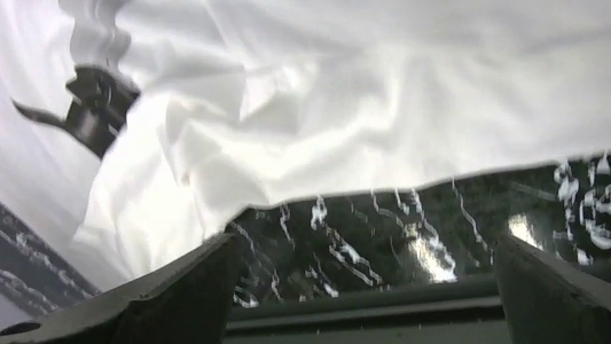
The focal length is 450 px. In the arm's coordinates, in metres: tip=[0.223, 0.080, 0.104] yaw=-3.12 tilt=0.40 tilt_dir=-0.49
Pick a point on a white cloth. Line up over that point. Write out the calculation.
White cloth: pixel (334, 49)
Spot straight below the gripper: (436, 108)
Gap right in the image ≈ -0.052 m
Gap up in the image ≈ 0.024 m
Image right, in the arm's axes = (cos(yaw), sin(yaw)) = (cos(-3.12), sin(-3.12)) = (-1.000, -0.022)
Image up, in the arm's axes = (-sin(yaw), cos(yaw)) = (0.022, -1.000)
Move = gap right * image right + gap up * image up = -0.052 * (-1.000, -0.022) + 0.024 * (0.022, -1.000) = (0.053, -0.023) m
Goal = tip + move = (0.223, 0.080) + (0.053, -0.023) = (0.276, 0.057) m
Length of the move = sqrt(0.053^2 + (-0.023)^2) = 0.058 m
Lined up before the move (within 0.02 m)? 0.058 >= 0.02, so no
